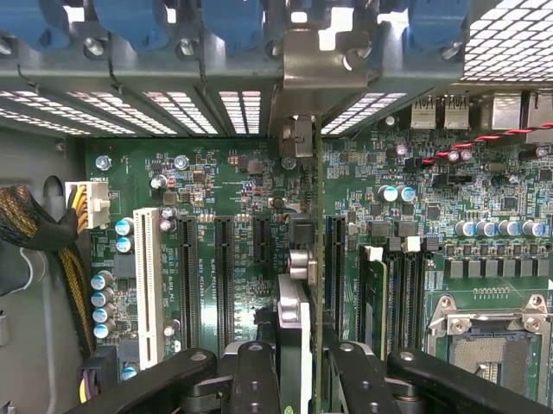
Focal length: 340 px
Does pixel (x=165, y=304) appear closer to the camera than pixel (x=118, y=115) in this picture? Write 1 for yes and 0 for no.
0
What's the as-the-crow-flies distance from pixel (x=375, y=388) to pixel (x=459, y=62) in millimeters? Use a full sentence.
The actual distance between pixel (x=375, y=388) and pixel (x=459, y=62) is close to 82 mm.
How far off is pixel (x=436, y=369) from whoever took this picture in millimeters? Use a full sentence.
The distance between the camera and pixel (x=436, y=369) comes out to 93 mm.
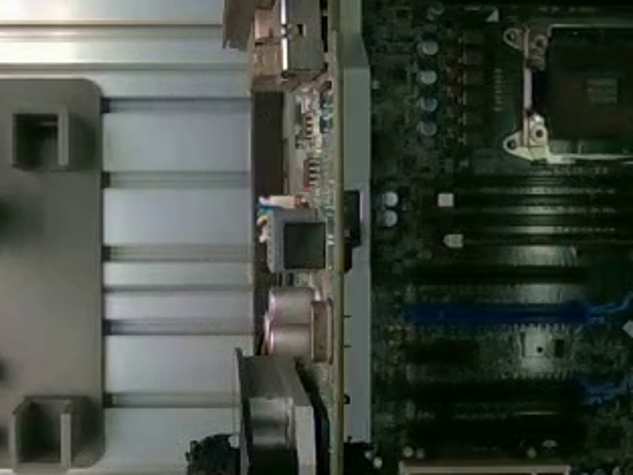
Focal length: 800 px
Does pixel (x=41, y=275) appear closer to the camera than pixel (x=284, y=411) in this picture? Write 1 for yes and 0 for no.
0
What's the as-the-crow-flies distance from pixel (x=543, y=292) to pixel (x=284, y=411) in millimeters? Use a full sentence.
The actual distance between pixel (x=543, y=292) and pixel (x=284, y=411) is close to 318 mm.
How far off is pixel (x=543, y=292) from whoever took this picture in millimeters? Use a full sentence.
The distance between the camera and pixel (x=543, y=292) comes out to 428 mm.
